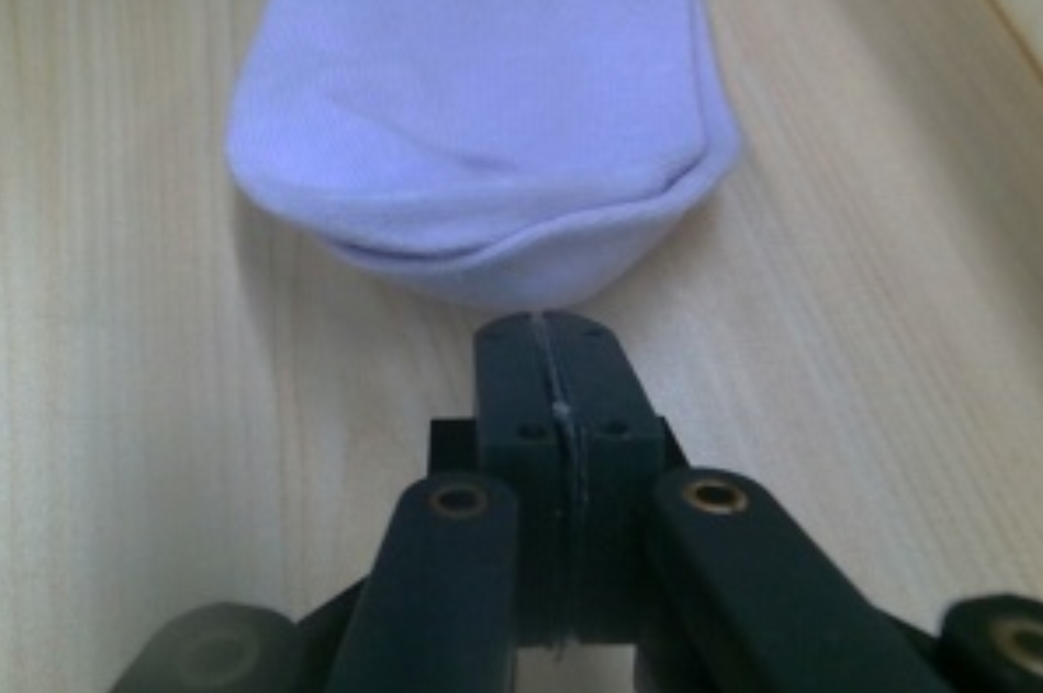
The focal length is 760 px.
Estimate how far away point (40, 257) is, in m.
0.139
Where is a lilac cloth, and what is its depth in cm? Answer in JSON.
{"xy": [484, 127], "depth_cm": 12.6}
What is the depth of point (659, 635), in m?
0.067
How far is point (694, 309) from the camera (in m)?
0.127
